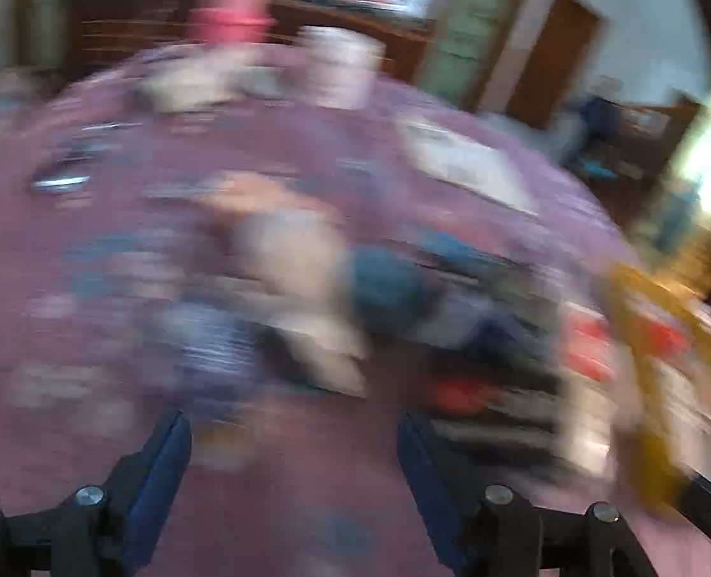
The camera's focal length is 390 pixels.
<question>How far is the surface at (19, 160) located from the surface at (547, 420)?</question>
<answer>Around 44.7 cm.</answer>
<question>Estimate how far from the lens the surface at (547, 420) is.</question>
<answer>Around 17.7 cm.</answer>
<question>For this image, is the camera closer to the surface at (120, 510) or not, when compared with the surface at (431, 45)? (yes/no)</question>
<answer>Yes.</answer>
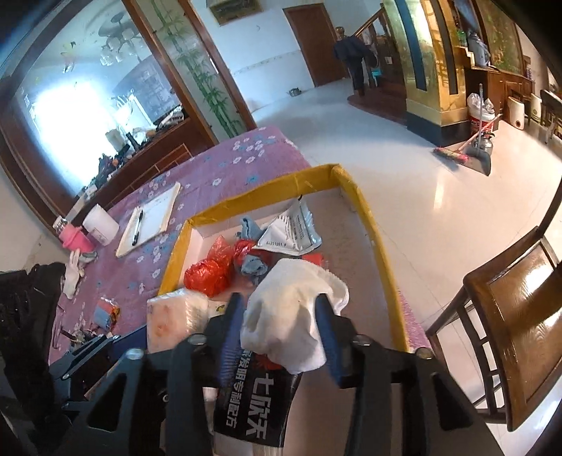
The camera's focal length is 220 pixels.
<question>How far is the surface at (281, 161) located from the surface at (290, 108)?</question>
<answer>Around 345.6 cm.</answer>
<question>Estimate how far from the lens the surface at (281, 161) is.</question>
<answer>Around 38.5 cm.</answer>
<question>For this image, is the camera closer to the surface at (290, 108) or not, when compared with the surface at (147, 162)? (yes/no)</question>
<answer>No.</answer>
